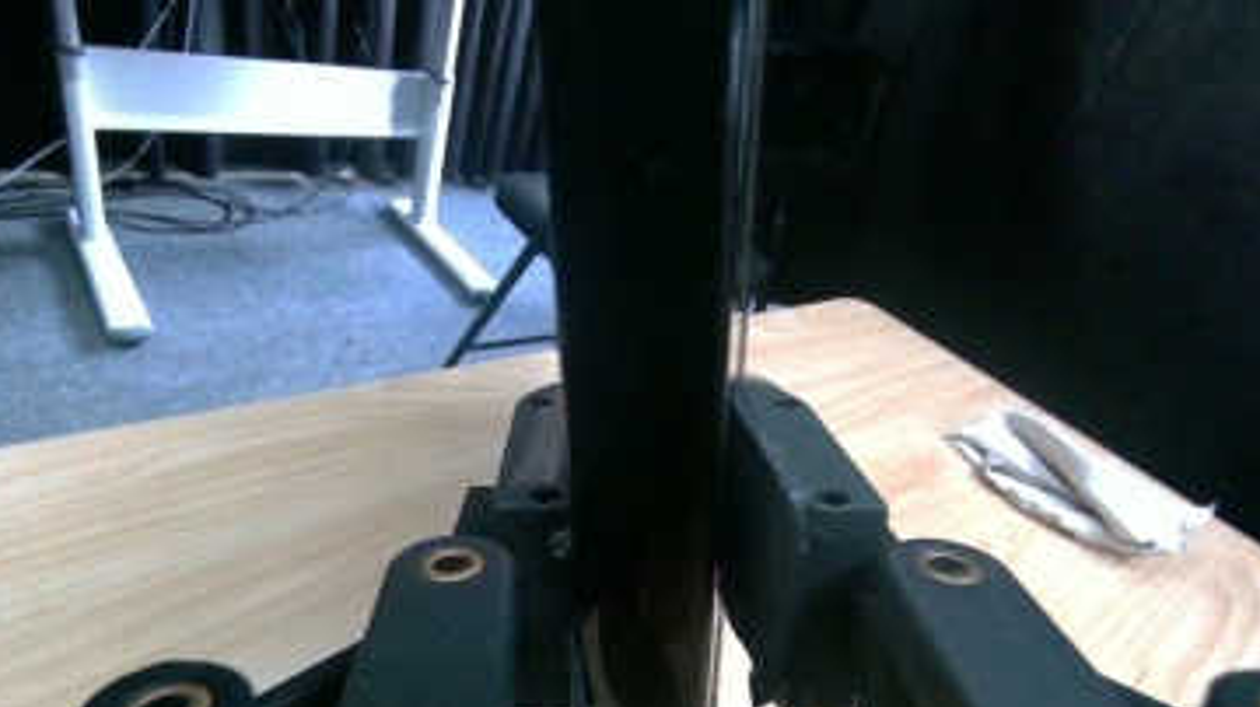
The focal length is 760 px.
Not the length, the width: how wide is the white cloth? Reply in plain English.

Measured across, the white cloth comes to 4.6 centimeters.

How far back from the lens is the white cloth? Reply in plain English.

The range from the camera to the white cloth is 48.4 centimeters.

